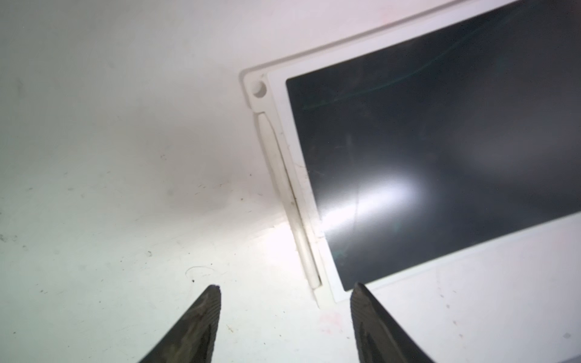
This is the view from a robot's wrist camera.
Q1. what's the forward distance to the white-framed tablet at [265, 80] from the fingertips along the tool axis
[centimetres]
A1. 6.5

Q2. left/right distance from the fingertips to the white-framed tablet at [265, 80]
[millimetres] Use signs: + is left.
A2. 12

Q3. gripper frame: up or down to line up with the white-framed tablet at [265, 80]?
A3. up

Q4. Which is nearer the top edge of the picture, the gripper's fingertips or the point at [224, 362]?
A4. the gripper's fingertips

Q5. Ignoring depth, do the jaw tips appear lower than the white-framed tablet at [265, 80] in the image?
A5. yes

